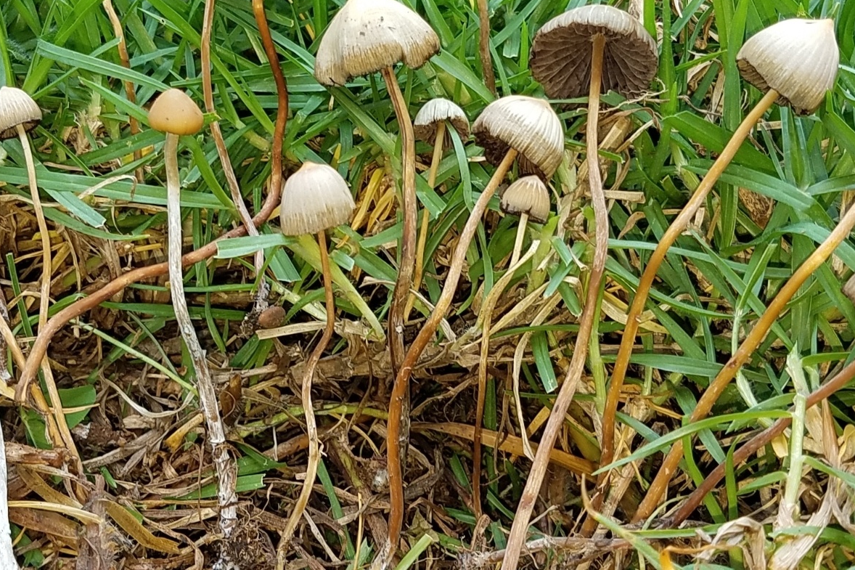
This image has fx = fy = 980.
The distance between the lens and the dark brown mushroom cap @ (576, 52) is 0.141 m.
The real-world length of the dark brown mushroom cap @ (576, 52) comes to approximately 0.018 m.
